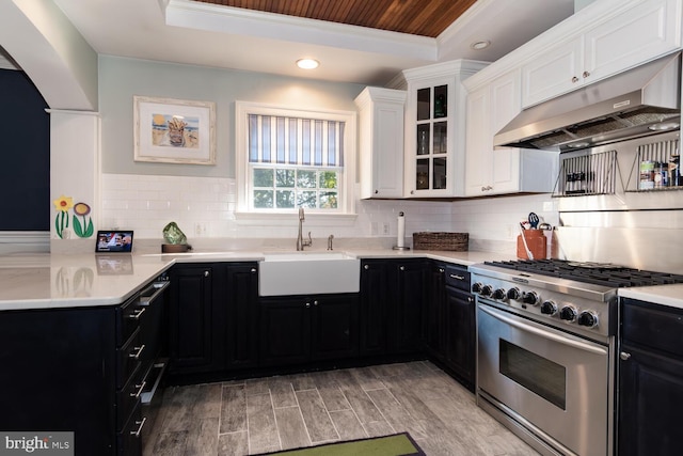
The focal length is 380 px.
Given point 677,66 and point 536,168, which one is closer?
point 677,66

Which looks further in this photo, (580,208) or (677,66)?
(580,208)

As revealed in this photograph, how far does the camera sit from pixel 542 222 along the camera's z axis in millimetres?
2830

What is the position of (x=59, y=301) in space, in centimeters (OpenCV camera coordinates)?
(-100, 26, 135)

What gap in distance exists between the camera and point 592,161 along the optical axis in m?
2.45

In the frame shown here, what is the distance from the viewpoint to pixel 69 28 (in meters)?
2.68

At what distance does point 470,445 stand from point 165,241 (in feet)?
9.05

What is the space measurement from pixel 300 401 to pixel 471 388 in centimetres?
119

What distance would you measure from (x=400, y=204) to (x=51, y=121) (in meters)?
3.17

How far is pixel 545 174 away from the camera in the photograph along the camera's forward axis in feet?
9.00

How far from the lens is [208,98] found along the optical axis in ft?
11.4

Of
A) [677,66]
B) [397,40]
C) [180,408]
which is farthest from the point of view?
[397,40]

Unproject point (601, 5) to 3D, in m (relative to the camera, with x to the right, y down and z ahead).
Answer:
(1.39, -1.18, 2.03)

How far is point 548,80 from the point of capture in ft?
7.92

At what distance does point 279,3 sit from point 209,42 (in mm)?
638

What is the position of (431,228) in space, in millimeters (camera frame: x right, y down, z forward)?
(950, 0, 4004)

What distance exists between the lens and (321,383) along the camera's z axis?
2824 millimetres

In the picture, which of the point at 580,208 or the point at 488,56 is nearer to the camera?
the point at 580,208

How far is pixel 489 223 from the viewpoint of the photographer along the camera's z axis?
3.46m

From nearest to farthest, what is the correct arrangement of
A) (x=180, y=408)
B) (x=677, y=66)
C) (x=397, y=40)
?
(x=677, y=66), (x=180, y=408), (x=397, y=40)

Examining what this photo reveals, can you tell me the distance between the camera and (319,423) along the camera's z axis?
227 cm

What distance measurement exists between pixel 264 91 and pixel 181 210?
1356mm

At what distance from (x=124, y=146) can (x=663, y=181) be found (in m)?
3.85
